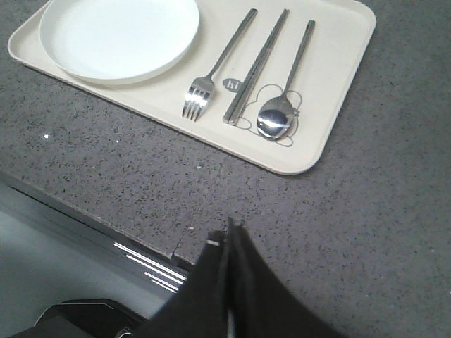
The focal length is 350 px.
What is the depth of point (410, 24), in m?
0.435
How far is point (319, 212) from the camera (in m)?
0.317
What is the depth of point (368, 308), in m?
0.278
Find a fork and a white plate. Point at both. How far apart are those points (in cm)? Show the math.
Fork: at (198, 95), depth ~ 36.6 cm
White plate: at (106, 41), depth ~ 41.3 cm
Gap across the image ~ 13.3 cm
Depth gap = 41.3 - 36.6 = 4.7 cm
Total distance = sqrt(gap across the image**2 + depth gap**2) = sqrt(13.3**2 + 4.7**2) = 14.1 cm
